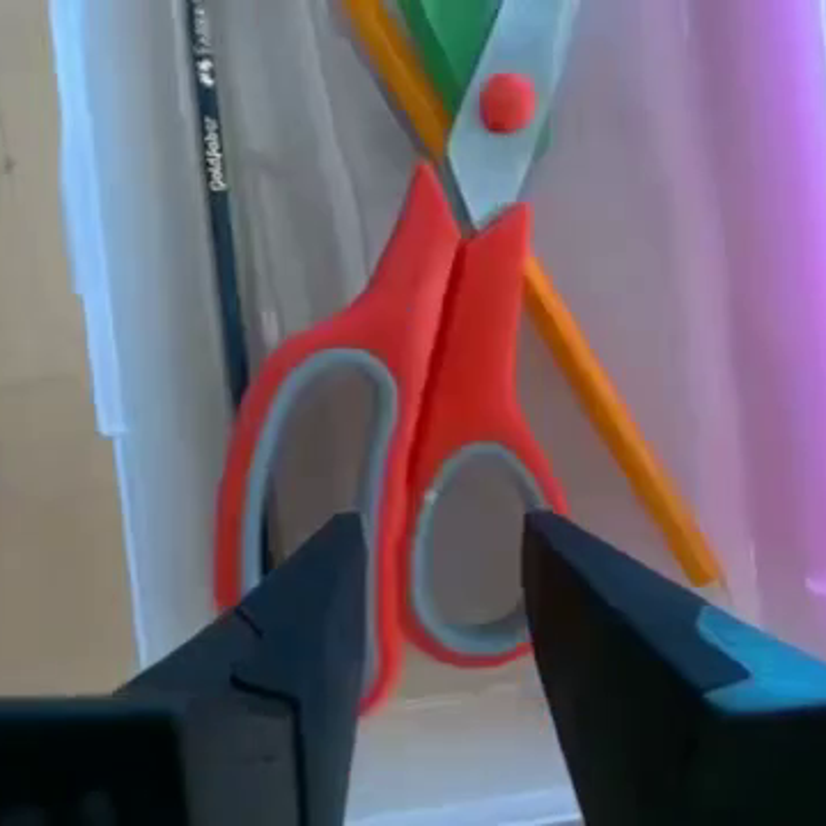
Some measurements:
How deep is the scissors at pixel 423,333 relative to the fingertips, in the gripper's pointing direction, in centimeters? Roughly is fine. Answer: 3 cm more.
